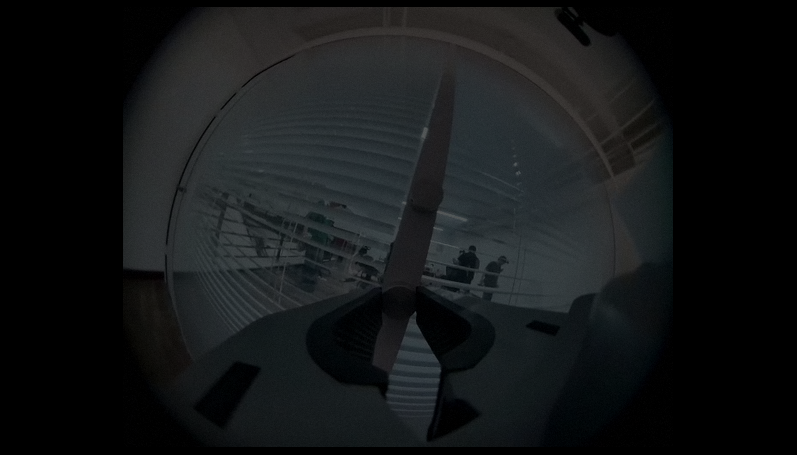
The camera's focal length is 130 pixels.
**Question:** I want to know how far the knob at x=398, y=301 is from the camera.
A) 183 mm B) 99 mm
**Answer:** B

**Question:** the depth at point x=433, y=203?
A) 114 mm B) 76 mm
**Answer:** A

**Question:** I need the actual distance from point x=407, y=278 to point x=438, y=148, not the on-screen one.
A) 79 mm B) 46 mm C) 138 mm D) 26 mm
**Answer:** C

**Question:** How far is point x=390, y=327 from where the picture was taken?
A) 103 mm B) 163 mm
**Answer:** A

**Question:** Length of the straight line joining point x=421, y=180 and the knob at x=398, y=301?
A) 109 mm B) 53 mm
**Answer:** A

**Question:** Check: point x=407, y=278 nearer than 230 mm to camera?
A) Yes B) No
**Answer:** A

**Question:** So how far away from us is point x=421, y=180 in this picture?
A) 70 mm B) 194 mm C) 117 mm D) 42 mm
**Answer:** C

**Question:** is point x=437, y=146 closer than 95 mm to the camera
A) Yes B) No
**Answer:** B

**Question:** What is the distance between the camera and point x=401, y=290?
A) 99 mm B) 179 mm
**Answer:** A

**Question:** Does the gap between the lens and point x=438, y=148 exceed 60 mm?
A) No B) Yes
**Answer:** B

